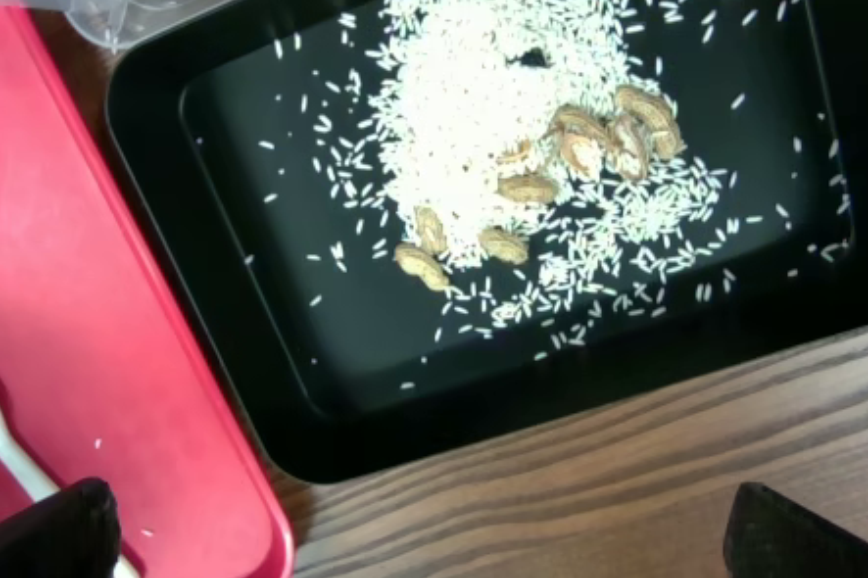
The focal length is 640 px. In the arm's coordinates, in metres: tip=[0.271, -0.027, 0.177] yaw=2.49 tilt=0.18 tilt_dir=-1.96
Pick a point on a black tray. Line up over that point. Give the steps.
Black tray: pixel (819, 202)
Spot straight below the gripper: (444, 252)
Offset right in the picture: about 0.152 m
Offset up in the picture: about 0.024 m
Picture right, in the arm's axes = (cos(yaw), sin(yaw)) = (cos(2.49), sin(2.49)) = (-0.795, 0.606)
Picture up, in the arm's axes = (-sin(yaw), cos(yaw)) = (-0.606, -0.795)
Move = offset right * picture right + offset up * picture up = 0.152 * (-0.795, 0.606) + 0.024 * (-0.606, -0.795) = (-0.135, 0.073) m
Goal = tip + move = (0.271, -0.027) + (-0.135, 0.073) = (0.136, 0.046) m
Length of the move = sqrt((-0.135)^2 + 0.073^2) = 0.153 m
Lined up before the move (within 0.02 m)? 0.153 >= 0.02, so no
